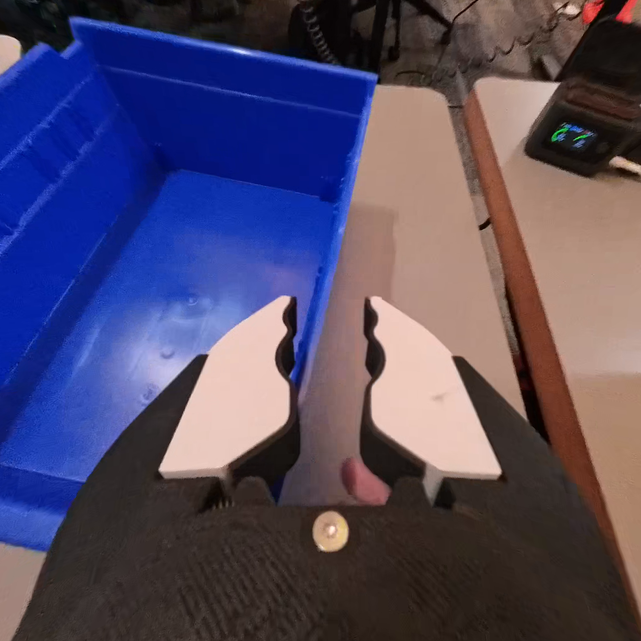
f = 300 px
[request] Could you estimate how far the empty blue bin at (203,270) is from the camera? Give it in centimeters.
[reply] around 25.0 cm
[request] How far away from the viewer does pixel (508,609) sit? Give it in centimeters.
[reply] around 4.1 cm
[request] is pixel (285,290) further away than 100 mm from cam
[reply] yes
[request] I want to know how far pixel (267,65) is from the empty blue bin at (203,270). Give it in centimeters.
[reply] around 15.1 cm
